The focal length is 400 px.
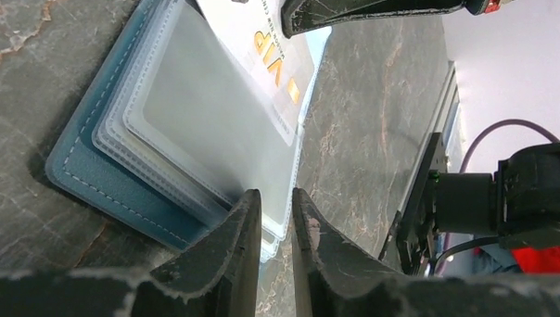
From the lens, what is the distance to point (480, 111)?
26.30 inches

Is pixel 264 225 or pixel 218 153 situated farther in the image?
pixel 264 225

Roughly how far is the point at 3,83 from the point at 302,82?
0.13 m

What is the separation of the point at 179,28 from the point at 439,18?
1.739 ft

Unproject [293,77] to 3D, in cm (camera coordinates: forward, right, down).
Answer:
(19.0, 0.6, -3.9)

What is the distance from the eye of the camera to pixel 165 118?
0.12m

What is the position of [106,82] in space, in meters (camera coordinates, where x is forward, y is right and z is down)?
(0.109, -0.048, -0.021)

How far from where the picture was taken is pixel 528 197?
13.58 inches

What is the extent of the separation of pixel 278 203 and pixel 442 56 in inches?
19.09

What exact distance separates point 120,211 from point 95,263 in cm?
1.6

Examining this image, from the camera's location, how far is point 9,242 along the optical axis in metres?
0.10

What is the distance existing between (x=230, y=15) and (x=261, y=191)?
0.07 meters

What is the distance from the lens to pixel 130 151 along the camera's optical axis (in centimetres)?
10.6

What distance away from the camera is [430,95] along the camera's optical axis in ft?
1.59

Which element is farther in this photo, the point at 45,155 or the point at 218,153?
the point at 218,153

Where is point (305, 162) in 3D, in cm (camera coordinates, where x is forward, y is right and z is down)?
(21.7, 1.4, 0.2)

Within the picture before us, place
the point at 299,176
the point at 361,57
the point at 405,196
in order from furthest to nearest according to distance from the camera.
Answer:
the point at 405,196 → the point at 361,57 → the point at 299,176

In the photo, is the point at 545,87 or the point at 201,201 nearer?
the point at 201,201

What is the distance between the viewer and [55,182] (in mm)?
98

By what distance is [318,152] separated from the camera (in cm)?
23.1

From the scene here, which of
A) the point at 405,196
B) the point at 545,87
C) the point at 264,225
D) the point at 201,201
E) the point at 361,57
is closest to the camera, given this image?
the point at 201,201

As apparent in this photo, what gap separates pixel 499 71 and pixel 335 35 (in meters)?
0.48

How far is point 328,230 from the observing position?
10.3 cm
